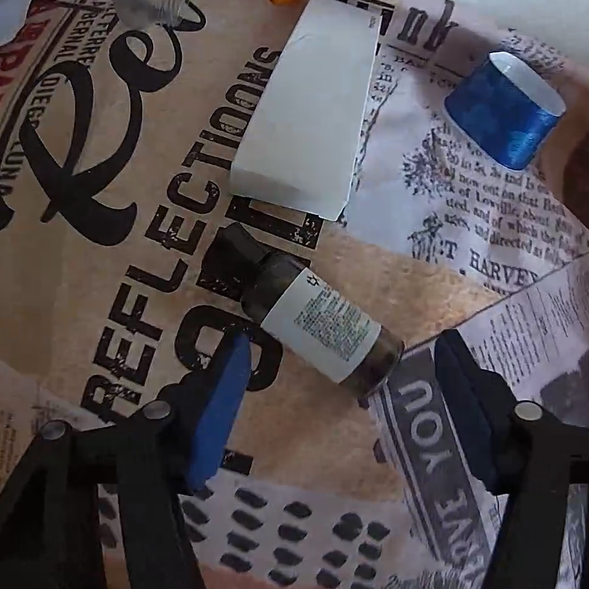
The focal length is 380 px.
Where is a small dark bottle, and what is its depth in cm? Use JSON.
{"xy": [285, 296], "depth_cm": 11.9}
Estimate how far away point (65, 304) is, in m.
0.116
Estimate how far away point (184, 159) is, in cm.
15.4
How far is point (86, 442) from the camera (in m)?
0.061
